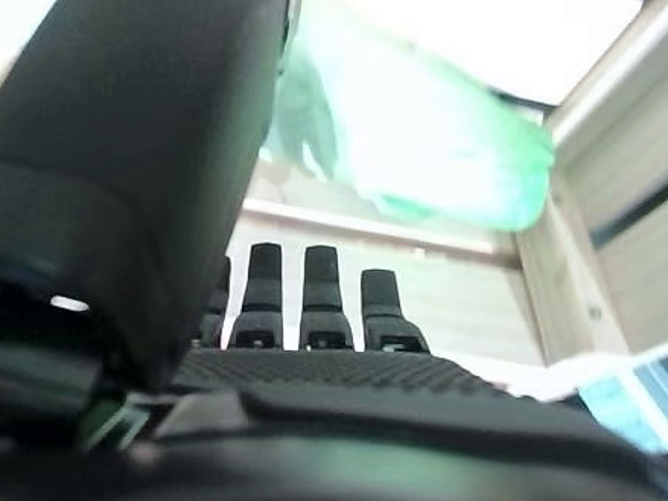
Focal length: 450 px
[INFO] point (533, 370) depth from viewpoint: 10.4 inches
[INFO] point (547, 105) depth from viewpoint: 11.0 inches
[INFO] point (524, 293) depth from viewpoint: 11.3 inches
[INFO] point (454, 296) depth from viewpoint: 10.9 inches
[INFO] point (524, 293) distance from point (454, 296): 1.7 inches
[INFO] point (533, 370)–point (547, 105) distance: 5.9 inches
